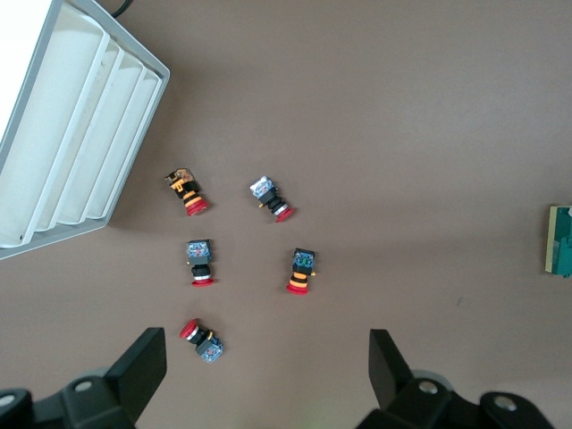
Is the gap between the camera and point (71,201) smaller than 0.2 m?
No.
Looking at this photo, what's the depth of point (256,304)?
Looks like 0.630 m.
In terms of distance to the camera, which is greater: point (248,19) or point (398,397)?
My answer is point (248,19).
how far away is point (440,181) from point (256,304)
~0.394 m
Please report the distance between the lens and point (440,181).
I'd estimate 0.610 m.
